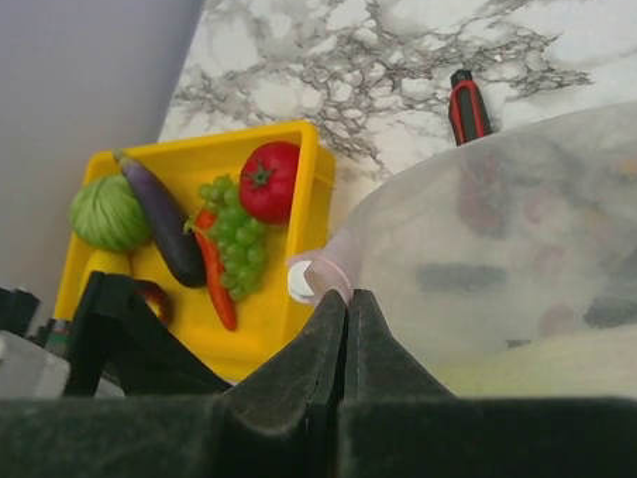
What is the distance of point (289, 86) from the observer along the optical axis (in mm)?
643

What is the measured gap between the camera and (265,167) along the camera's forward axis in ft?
1.77

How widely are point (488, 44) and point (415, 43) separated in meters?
0.08

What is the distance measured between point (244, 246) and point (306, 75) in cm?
21.1

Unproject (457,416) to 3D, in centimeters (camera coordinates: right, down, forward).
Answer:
(0.8, 1.1, 3.3)

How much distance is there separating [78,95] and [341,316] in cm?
71.8

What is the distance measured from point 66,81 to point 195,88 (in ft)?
0.51

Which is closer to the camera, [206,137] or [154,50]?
[206,137]

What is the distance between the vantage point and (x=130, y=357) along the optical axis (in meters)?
0.26

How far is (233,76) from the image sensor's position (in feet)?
2.33

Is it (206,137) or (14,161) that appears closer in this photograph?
(206,137)

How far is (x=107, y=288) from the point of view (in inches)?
9.67

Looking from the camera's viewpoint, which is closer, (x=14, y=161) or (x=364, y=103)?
(x=364, y=103)

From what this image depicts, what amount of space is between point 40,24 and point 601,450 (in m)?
0.79

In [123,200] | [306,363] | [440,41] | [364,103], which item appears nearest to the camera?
[306,363]

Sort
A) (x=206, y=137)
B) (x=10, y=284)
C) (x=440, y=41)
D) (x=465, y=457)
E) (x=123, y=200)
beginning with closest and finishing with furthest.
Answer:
(x=465, y=457), (x=440, y=41), (x=206, y=137), (x=123, y=200), (x=10, y=284)

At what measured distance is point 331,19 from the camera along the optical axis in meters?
0.63

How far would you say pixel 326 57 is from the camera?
0.62 metres

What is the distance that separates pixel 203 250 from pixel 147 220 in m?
0.09

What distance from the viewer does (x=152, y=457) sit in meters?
0.03

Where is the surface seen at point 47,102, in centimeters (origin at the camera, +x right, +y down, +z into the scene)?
(-33.2, -16.9, 70.9)

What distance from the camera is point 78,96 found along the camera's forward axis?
0.74m

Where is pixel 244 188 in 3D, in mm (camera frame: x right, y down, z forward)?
(-71, -50, 550)
